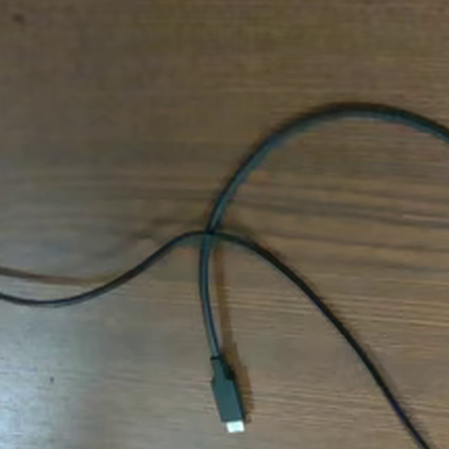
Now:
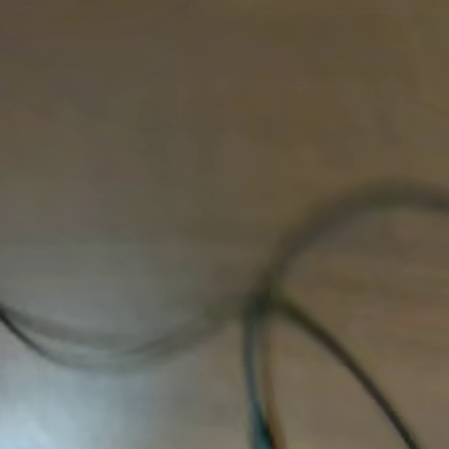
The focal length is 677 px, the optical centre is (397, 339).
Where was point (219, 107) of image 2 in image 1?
[152, 14]
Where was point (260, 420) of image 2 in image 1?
[218, 352]
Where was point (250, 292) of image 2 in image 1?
[199, 219]
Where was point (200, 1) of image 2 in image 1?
out of view
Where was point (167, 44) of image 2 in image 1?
out of view
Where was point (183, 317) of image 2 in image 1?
[130, 247]
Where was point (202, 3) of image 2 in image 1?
out of view
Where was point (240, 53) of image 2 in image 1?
out of view
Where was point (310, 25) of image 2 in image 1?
out of view
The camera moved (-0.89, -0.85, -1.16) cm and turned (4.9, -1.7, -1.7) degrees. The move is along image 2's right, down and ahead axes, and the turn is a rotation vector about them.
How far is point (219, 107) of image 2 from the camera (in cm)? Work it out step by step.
Same point in image 1: (152, 14)
Lens distortion: small
Without the rotation = (152, 14) rotated by (-4.9, 1.7, 1.7) degrees = (191, 79)
Shift in x = 191 − 219 = -28 px
Pixels from centre = 191 − 397 = -206 px
Depth = (focal length × move right − pixels from centre × move ahead) ÷ shift = (677 × (-0.89) − (-206) × (-1.16)) ÷ (-28) = (-602.53 − 238.96) ÷ (-28) = -841.49 ÷ (-28) = 30.1 cm
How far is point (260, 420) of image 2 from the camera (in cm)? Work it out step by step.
Same point in image 1: (218, 352)
Lens distortion: small
Without the rotation = (218, 352) rotated by (-4.9, 1.7, 1.7) degrees = (237, 405)
Shift in x = 237 − 260 = -23 px
Pixels from centre = 237 − 397 = -160 px
Depth = (focal length × move right − pixels from centre × move ahead) ÷ shift = (677 × (-0.89) − (-160) × (-1.16)) ÷ (-23) = (-602.53 − 185.6) ÷ (-23) = -788.13 ÷ (-23) = 34.3 cm
